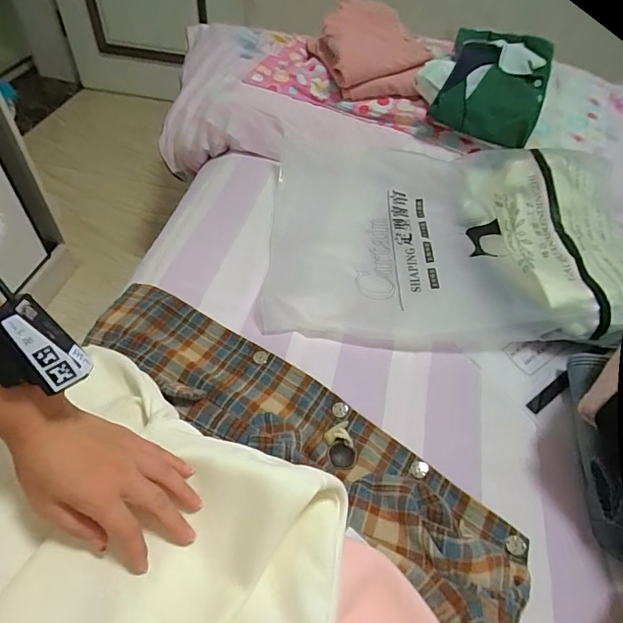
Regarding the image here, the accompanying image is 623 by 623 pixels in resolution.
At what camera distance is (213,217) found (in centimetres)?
85.3

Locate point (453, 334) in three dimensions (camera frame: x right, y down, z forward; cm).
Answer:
(21.3, 3.4, 64.5)

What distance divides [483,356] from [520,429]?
11.9 cm

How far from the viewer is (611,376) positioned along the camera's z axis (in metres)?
0.52

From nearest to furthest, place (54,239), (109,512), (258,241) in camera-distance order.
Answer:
(109,512) → (258,241) → (54,239)

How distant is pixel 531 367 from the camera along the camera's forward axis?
2.213ft

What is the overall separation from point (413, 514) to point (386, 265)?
43.2cm

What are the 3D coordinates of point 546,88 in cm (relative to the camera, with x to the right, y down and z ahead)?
(48.6, -46.2, 89.4)

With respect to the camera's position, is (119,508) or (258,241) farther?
(258,241)

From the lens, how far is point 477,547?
0.44 m

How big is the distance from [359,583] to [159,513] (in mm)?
192

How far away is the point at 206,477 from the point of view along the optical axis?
0.39m

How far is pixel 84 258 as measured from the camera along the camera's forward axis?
1.36 m

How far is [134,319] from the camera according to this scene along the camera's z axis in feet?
2.12

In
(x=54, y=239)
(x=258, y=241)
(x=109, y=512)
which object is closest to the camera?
(x=109, y=512)

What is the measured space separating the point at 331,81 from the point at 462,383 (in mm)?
688

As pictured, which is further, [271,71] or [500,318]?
[271,71]

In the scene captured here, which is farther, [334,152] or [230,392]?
[334,152]

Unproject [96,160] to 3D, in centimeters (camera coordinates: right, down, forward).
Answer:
(-87.0, -61.0, 174.5)

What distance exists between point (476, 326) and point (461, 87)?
51.3cm

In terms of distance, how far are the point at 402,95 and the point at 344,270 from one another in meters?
0.45

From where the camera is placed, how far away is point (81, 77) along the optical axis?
213.5 cm

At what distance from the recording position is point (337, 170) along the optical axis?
896mm
